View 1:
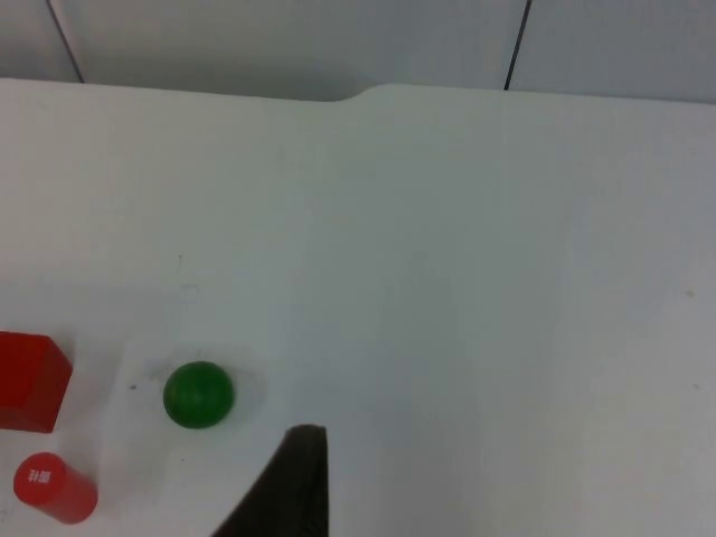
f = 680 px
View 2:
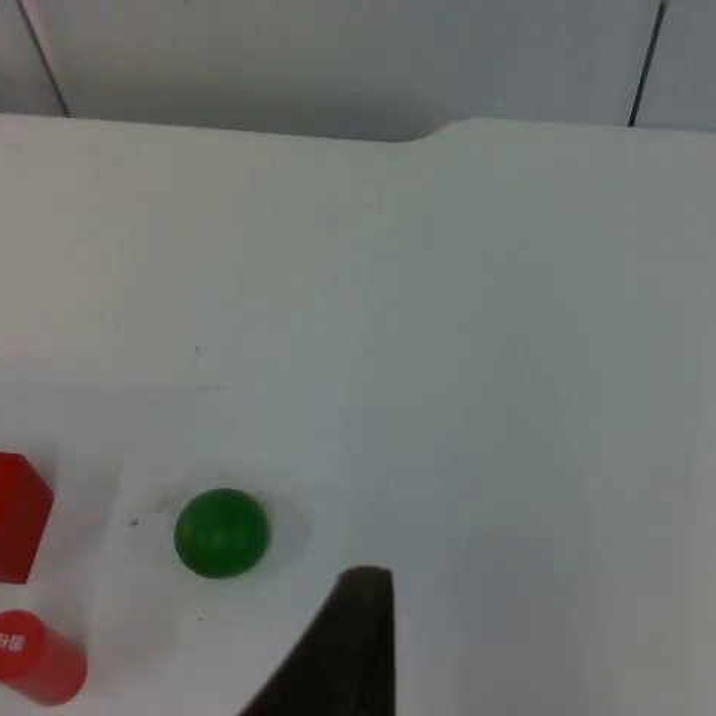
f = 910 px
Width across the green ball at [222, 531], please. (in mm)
46

